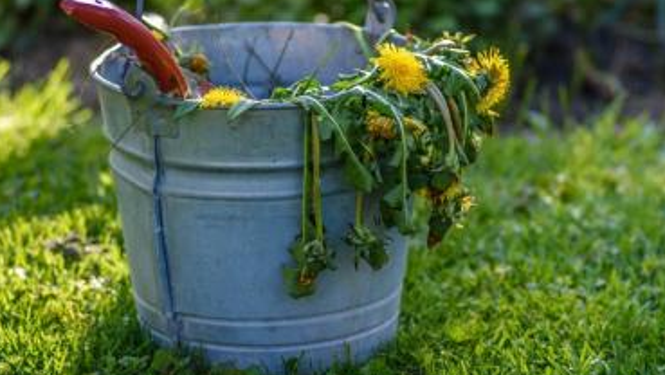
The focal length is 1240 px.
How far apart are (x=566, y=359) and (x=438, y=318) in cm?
31

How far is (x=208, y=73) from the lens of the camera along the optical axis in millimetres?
2431

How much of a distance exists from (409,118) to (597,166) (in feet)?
4.53

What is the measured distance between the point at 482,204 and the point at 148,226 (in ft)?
3.51

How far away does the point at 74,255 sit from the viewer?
8.73ft

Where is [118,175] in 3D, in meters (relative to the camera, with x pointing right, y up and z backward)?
(-0.38, 0.02, -2.23)

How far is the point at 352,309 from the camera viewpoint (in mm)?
2195

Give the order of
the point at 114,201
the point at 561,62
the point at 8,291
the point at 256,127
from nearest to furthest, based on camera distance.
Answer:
the point at 256,127 < the point at 8,291 < the point at 114,201 < the point at 561,62

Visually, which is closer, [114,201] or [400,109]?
[400,109]

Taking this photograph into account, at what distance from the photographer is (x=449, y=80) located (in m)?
2.07

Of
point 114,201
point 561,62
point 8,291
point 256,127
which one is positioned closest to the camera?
point 256,127

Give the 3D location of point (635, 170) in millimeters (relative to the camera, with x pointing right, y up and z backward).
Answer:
(796, 44, -3227)

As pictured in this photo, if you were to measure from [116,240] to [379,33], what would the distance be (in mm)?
769

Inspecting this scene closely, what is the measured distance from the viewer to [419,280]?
8.58 feet

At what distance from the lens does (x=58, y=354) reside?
2.24 metres

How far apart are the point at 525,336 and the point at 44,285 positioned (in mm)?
949

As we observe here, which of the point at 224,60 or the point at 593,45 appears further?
the point at 593,45

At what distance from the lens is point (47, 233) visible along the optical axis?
8.98 ft

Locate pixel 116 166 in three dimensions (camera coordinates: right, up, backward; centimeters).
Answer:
(-38, 4, -223)

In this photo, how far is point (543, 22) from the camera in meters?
4.13

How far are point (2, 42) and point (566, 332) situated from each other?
8.34ft

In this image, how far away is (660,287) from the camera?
251 cm

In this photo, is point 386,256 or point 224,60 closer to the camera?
point 386,256
